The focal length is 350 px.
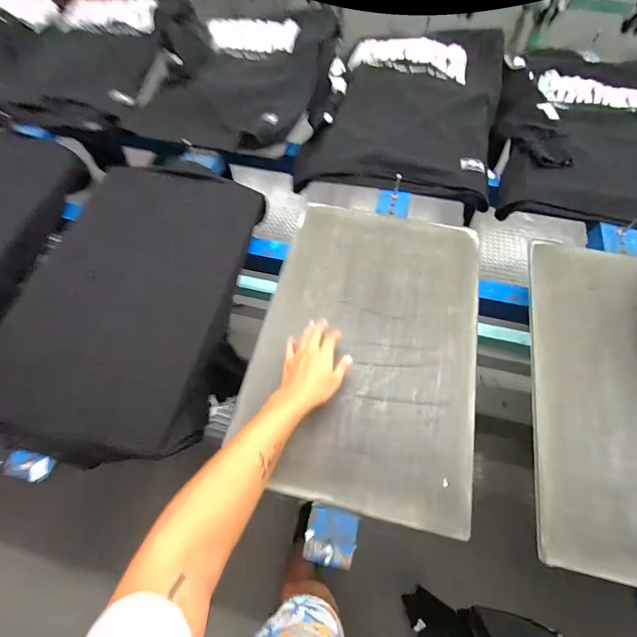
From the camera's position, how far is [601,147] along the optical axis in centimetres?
88.0

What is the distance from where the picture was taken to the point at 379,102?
1.012 meters

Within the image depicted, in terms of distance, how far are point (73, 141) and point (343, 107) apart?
3.988 feet

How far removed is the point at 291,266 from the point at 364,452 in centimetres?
39.0

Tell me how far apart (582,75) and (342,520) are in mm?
1355

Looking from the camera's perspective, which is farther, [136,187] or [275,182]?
[275,182]

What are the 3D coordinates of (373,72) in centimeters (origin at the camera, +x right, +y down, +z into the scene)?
(16.2, -73.0, 104.7)

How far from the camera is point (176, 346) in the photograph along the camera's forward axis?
1.051 m

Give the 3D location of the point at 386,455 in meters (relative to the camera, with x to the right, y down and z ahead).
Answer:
(0.112, 0.226, 0.583)

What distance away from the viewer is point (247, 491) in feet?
1.348

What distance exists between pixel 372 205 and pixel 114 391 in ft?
2.625

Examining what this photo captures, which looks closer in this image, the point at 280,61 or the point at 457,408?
the point at 457,408

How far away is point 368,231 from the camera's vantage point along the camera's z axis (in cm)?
78.8

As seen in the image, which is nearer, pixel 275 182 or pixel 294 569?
pixel 294 569

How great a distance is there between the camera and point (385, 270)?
0.750 metres

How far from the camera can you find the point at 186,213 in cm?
105.7

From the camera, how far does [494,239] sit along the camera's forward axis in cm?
189.7

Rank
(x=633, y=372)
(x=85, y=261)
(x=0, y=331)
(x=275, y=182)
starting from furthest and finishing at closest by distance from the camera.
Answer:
(x=275, y=182) → (x=85, y=261) → (x=0, y=331) → (x=633, y=372)

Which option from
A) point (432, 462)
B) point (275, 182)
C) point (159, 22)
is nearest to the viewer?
point (432, 462)

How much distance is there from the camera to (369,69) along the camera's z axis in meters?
1.051

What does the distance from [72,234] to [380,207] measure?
0.755 metres

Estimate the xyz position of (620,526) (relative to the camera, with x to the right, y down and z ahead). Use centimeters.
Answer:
(46.0, 31.7, 53.8)

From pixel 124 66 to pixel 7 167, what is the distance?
52.9cm
